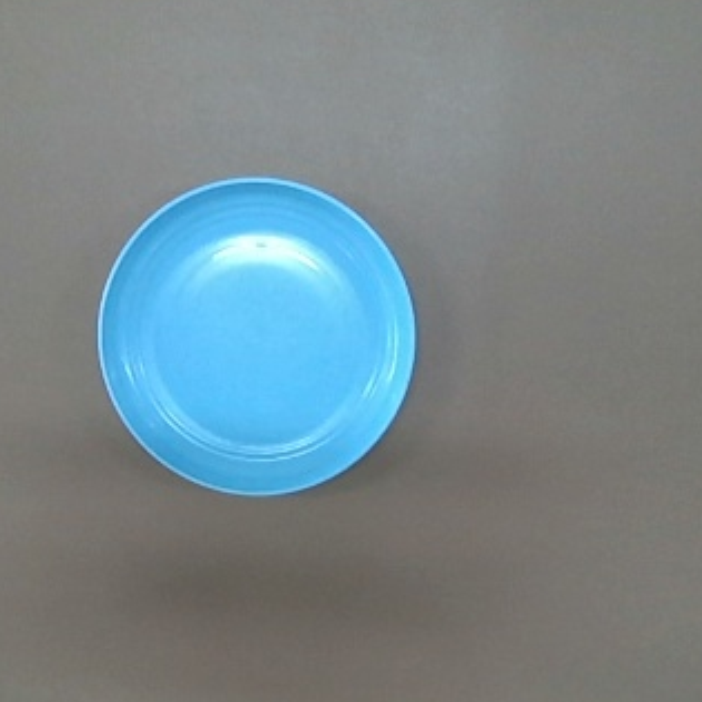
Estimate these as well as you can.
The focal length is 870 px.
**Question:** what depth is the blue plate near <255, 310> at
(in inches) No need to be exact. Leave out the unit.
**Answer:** 22

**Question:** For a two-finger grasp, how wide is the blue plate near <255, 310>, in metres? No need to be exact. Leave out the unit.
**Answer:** 0.20

